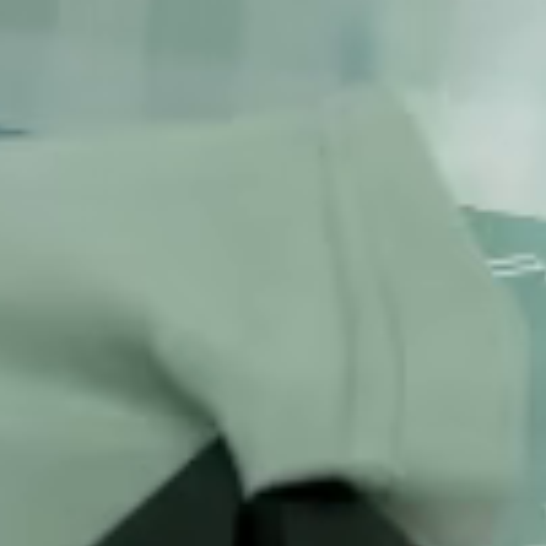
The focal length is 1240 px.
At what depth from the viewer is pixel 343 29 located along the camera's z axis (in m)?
0.478

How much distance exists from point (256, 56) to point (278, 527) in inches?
13.60

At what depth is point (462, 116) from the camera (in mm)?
472

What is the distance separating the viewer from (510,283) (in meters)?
0.476

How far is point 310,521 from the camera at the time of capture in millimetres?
158

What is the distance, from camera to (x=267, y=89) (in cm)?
48.7

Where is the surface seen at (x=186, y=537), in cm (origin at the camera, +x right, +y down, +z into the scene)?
(-1.0, 3.2, 15.1)

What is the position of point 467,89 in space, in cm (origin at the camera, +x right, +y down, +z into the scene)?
(7.4, -7.0, 47.1)

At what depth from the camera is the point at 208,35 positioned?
19.25 inches

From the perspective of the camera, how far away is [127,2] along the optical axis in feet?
1.618

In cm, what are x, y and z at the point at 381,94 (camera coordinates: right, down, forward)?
(4.2, -6.9, 47.8)

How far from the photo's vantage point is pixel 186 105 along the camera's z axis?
0.493 m

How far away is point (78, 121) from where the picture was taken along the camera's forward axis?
50.2cm
